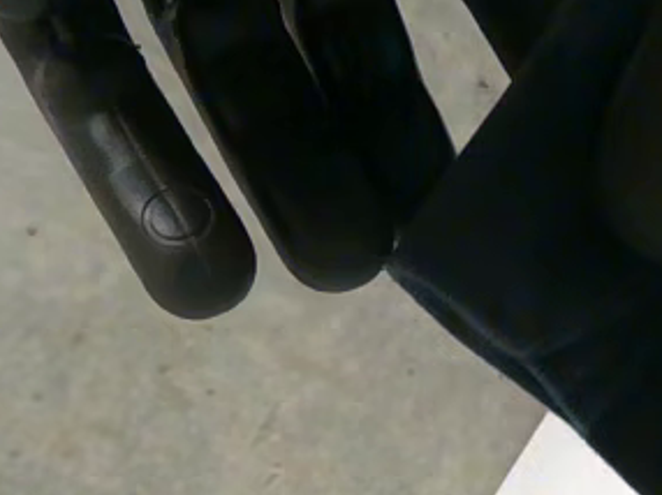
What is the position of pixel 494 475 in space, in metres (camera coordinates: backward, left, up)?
(-0.560, -0.103, -0.144)

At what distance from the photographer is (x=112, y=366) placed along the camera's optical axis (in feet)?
1.788

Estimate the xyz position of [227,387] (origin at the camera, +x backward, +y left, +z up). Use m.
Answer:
(-0.550, 0.060, -0.084)

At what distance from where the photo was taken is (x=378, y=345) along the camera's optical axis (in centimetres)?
56.2

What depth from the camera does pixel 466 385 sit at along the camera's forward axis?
22.25 inches

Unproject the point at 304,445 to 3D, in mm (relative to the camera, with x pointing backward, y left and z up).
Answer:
(-552, 15, -120)

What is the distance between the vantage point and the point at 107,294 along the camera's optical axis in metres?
0.549

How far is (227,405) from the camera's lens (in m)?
0.549

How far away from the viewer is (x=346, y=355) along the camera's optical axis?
1.836 ft

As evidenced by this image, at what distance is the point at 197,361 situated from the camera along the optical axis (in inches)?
21.66

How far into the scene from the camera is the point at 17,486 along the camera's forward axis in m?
0.533

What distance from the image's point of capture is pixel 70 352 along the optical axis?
0.543m
